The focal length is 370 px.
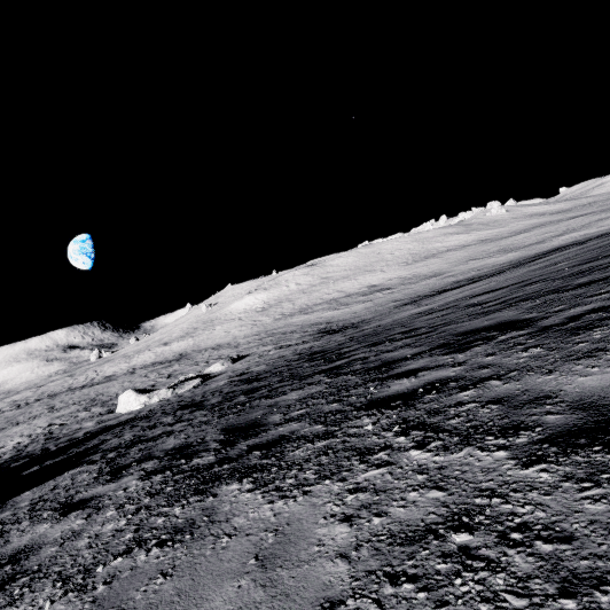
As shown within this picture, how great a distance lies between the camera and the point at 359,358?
780 cm

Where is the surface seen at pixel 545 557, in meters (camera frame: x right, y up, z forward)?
(0.85, -0.89, 1.27)

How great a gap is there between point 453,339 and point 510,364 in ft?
7.77

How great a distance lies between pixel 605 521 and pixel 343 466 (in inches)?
62.8

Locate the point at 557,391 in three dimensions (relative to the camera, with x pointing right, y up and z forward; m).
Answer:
(1.79, -0.61, 2.51)

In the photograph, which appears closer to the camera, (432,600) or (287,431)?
(432,600)

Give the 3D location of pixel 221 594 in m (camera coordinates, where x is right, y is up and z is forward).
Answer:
(-0.38, -1.35, 1.76)

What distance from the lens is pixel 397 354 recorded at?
6404 millimetres

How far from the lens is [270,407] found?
5.91 meters

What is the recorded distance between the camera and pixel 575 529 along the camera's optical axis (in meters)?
1.34

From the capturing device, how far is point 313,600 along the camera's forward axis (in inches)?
59.2

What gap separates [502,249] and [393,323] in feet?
129

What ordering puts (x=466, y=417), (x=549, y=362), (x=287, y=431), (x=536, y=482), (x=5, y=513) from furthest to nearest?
1. (x=5, y=513)
2. (x=287, y=431)
3. (x=549, y=362)
4. (x=466, y=417)
5. (x=536, y=482)

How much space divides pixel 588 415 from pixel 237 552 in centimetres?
213

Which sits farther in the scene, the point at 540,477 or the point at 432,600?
the point at 540,477

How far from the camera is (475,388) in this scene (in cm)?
320

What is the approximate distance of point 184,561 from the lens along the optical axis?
2180mm

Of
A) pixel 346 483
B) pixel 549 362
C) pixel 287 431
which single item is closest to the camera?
pixel 346 483

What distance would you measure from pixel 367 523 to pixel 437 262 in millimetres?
55321

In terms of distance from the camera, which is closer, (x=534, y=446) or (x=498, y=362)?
(x=534, y=446)

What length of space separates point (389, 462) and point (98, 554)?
7.12 ft

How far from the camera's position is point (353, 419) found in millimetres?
3648

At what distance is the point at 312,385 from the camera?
6.47 metres
